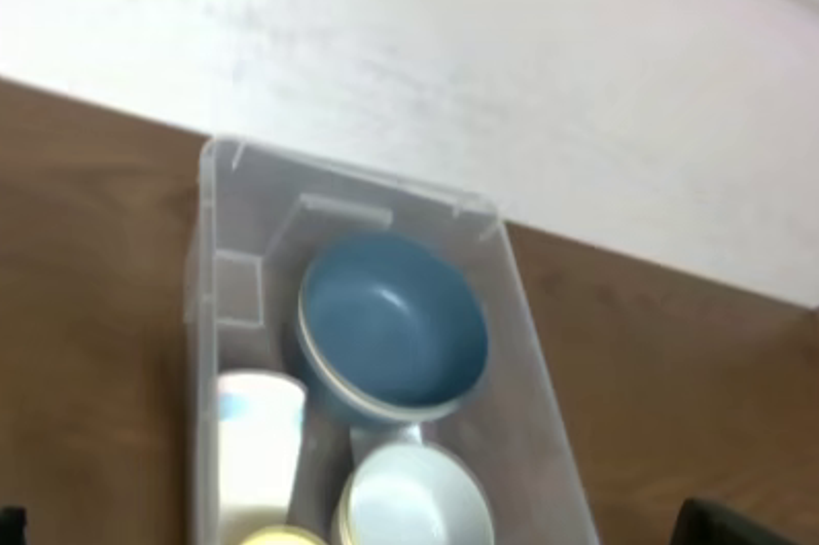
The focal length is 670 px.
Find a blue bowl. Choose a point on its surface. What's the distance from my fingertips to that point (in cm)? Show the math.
Where the fingertips would meet: pixel (330, 535), depth: about 9.5 cm
Blue bowl: pixel (387, 321), depth: about 60.3 cm
Forward = object depth - fingertip depth = 60.3 - 9.5 = 50.8 cm
Right of the fingertips: about 4.6 cm
Down from the fingertips: about -1.3 cm
Straight-line distance = sqrt(forward^2 + right^2 + down^2) = sqrt(50.8^2 + 4.6^2 + (-1.3)^2) = 51.0 cm
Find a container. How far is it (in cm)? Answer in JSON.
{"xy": [287, 202], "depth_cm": 57.7}
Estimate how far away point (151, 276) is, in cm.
58.3
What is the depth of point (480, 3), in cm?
58.9
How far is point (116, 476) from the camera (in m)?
0.48
